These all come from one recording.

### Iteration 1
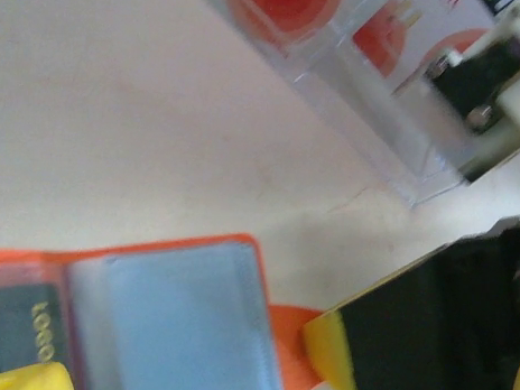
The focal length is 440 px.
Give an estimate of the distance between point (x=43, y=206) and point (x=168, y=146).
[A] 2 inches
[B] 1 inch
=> [A] 2 inches

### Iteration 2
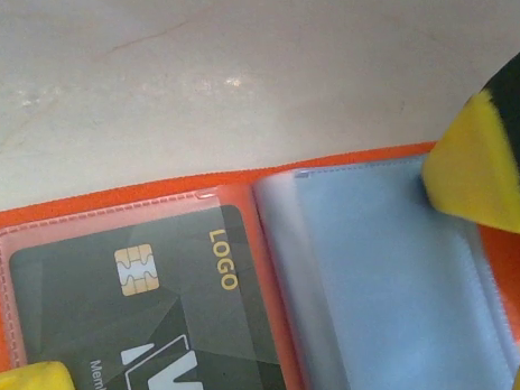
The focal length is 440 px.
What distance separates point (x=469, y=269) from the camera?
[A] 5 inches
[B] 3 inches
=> [A] 5 inches

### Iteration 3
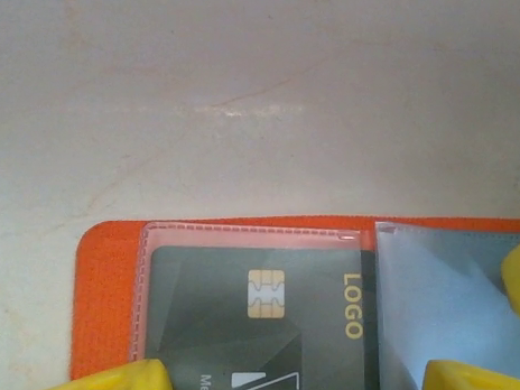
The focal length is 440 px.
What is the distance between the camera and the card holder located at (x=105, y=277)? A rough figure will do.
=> 4 inches
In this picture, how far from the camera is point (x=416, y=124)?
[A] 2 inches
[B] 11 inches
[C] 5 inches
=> [C] 5 inches

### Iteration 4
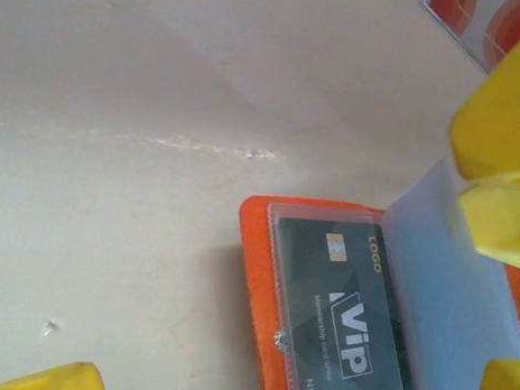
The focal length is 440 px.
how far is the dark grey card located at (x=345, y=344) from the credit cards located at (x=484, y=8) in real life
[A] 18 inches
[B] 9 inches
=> [B] 9 inches
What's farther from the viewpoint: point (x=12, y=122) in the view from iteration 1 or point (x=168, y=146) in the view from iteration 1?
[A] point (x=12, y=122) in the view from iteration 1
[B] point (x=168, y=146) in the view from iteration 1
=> [B] point (x=168, y=146) in the view from iteration 1

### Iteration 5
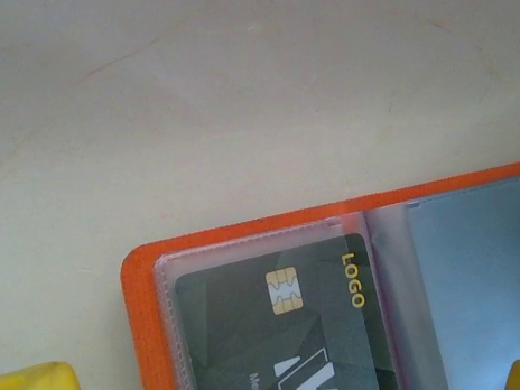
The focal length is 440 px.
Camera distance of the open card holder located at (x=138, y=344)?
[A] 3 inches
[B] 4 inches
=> [B] 4 inches
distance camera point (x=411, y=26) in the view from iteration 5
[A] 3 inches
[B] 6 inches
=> [B] 6 inches
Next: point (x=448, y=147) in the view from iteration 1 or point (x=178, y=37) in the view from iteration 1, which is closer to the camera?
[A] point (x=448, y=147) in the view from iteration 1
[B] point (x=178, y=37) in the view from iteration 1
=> [A] point (x=448, y=147) in the view from iteration 1
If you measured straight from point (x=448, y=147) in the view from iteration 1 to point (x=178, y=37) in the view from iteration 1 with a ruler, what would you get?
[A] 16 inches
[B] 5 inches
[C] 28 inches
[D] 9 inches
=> [B] 5 inches
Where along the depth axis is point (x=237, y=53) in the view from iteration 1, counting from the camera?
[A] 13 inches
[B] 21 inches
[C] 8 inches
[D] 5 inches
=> [C] 8 inches
